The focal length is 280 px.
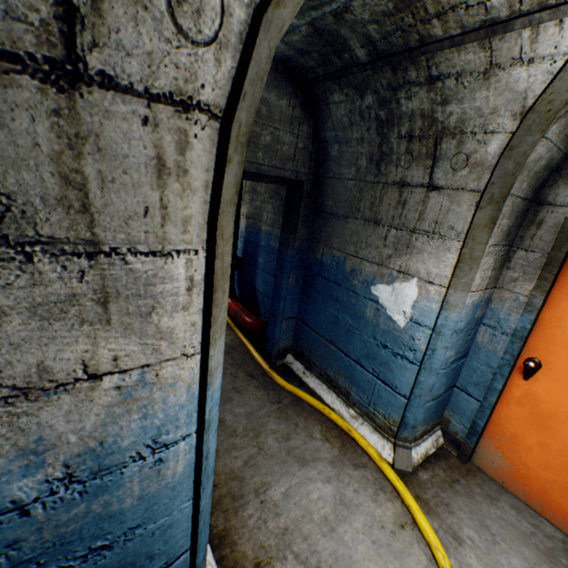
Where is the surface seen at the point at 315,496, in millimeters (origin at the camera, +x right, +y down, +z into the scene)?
(234, 1580, 2111)

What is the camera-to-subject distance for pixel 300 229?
3.04 meters

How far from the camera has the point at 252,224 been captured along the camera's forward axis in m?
4.16

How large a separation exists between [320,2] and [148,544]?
102 inches

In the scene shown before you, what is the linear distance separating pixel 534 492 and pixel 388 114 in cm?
311

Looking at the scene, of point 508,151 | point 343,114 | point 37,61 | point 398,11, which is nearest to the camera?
point 37,61

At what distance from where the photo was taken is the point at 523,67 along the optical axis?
1.39 metres

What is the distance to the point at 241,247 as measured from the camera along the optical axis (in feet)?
14.7

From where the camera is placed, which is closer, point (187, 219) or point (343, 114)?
point (187, 219)

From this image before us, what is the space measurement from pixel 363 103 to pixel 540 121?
113 cm

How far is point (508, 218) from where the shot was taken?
1.92 metres

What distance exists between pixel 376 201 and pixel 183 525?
2.43 meters

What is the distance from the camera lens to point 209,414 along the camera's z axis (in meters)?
1.03

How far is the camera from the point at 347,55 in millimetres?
1914

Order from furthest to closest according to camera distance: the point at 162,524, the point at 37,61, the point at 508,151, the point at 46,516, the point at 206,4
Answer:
the point at 508,151, the point at 162,524, the point at 46,516, the point at 206,4, the point at 37,61

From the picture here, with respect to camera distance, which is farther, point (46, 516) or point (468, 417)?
point (468, 417)

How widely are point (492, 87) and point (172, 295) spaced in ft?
6.40

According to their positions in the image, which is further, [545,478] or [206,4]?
[545,478]

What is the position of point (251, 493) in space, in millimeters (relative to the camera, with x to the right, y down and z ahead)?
(-236, 1524, 2070)

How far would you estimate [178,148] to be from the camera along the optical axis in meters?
0.65

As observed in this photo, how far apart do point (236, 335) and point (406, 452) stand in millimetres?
2505

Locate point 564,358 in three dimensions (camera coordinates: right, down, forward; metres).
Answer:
(1.99, 0.53, 2.02)

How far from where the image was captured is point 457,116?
1.75 m
